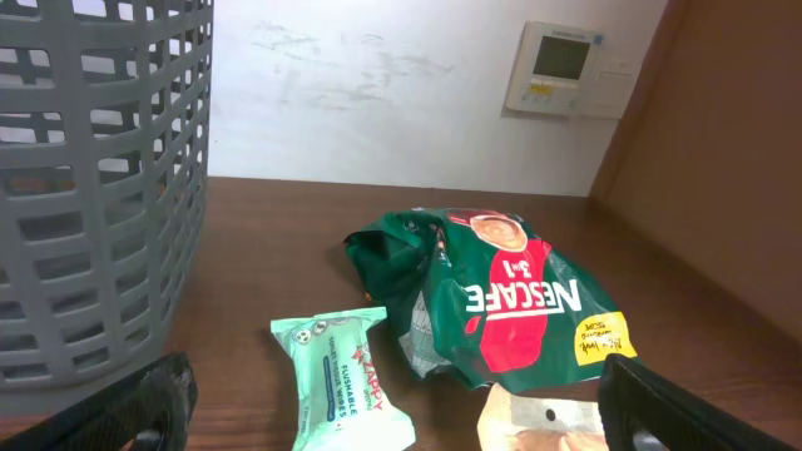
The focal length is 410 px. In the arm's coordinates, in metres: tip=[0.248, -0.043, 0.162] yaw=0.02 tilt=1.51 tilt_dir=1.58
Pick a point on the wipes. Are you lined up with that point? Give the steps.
Wipes: at (341, 383)
Spot straight below the gripper: below the picture
Gap right in the picture ≈ -0.016 m
Gap up in the picture ≈ 0.103 m
Picture right, in the arm's axes = (cos(yaw), sin(yaw)) = (cos(0.02), sin(0.02)) = (1.000, 0.020)
Picture up, in the arm's axes = (-sin(yaw), cos(yaw)) = (-0.020, 1.000)
Move = gap right × picture right + gap up × picture up = -0.016 × (1.000, 0.020) + 0.103 × (-0.020, 1.000) = (-0.018, 0.103) m
Goal = tip + move = (0.248, -0.043) + (-0.018, 0.103) = (0.230, 0.060) m
Length of the move = √((-0.018)² + 0.103²) = 0.105 m
Lined up (within 0.02 m)? 0.105 ≥ 0.02, so no
